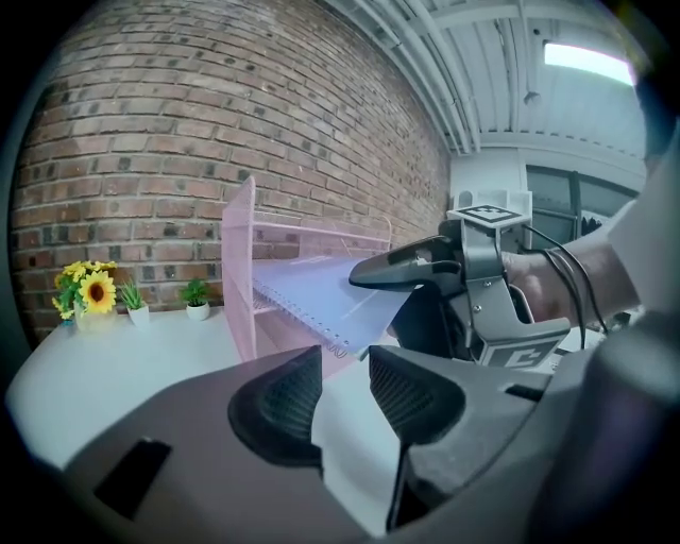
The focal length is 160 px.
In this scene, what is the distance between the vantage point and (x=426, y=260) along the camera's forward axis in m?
0.129

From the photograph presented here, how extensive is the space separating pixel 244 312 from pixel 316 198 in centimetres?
54.3

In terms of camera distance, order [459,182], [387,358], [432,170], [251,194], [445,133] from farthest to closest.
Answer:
[459,182] > [445,133] > [432,170] > [251,194] > [387,358]

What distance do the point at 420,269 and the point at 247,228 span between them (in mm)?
154

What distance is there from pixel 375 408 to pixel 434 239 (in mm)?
259

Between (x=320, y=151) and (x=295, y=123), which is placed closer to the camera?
(x=295, y=123)

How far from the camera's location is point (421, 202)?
1283 mm

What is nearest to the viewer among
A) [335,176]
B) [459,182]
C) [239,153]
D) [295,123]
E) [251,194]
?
[251,194]

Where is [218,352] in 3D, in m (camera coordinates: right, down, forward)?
(-0.242, 0.164, 0.246)

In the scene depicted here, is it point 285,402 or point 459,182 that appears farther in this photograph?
point 459,182

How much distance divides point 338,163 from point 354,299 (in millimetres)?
679

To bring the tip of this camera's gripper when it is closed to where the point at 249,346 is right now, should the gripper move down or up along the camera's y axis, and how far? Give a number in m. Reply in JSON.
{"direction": "down", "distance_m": 0.037}

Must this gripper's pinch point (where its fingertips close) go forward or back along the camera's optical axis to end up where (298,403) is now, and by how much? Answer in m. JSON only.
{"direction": "back", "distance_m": 0.032}

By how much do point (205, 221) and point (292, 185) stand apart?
1.003 feet

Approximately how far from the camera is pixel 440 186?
164.0 cm

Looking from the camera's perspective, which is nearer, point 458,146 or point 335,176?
point 335,176

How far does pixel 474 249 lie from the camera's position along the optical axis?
92 millimetres

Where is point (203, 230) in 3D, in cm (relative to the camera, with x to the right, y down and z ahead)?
(-38.7, -10.8, 35.8)

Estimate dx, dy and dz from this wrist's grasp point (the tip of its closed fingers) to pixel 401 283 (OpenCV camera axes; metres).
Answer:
(0.045, -0.040, 0.030)

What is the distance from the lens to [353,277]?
0.163 metres

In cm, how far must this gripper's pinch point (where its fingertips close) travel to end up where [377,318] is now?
2.5

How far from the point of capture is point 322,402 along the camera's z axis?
0.203 meters

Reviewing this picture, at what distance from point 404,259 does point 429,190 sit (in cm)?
169.0

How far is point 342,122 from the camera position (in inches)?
22.60

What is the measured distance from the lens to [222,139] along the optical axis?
320 millimetres

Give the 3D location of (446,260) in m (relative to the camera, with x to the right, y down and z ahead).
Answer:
(0.091, -0.007, 0.125)

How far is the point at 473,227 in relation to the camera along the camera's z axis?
4.28 inches
